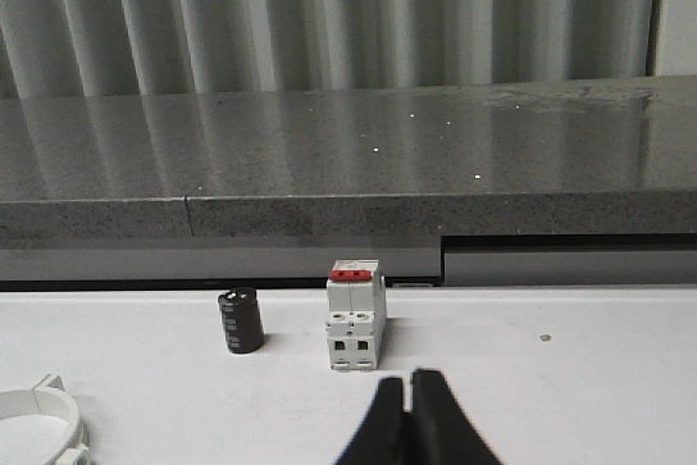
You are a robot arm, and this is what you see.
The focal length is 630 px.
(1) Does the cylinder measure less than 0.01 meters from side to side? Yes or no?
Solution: No
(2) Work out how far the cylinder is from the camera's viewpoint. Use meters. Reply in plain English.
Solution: About 0.493 meters from the camera.
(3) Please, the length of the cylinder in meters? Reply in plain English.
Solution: It's about 0.053 meters long.
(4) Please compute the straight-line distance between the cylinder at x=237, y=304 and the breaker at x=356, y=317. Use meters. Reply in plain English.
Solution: ~0.098 meters
